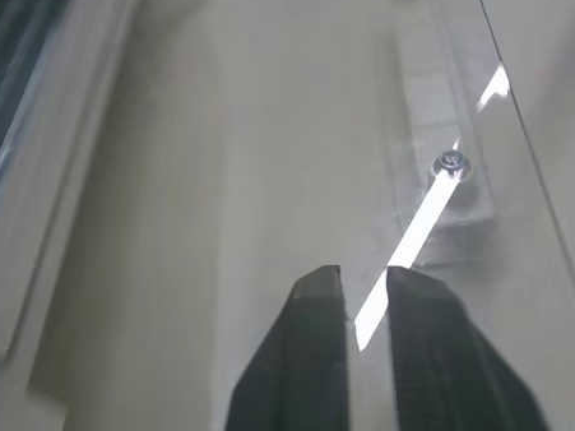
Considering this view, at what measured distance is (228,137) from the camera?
0.638 feet

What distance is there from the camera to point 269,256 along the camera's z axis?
15.7 centimetres

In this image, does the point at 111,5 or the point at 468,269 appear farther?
the point at 111,5

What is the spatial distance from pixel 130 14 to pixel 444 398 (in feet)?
0.673

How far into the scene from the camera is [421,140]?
166 mm

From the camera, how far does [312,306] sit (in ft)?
0.260

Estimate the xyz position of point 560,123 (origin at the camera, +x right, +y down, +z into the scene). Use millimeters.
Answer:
(89, -30, 158)

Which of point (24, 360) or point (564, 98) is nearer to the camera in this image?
point (24, 360)

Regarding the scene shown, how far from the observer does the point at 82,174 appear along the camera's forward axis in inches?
6.37

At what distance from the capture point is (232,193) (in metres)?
0.177

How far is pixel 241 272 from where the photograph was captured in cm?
15.6

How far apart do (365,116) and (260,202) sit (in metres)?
0.050

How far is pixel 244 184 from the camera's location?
17.8 cm

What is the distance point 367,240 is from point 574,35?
0.117 metres

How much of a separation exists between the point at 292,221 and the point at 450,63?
87 mm

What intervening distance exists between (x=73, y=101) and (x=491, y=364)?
0.510ft

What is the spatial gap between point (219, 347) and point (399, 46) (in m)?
0.135

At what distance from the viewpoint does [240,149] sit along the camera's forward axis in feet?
0.620

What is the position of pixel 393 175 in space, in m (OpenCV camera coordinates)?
(0.034, -0.013, 0.161)

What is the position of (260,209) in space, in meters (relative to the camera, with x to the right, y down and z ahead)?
(-0.009, -0.002, 0.170)
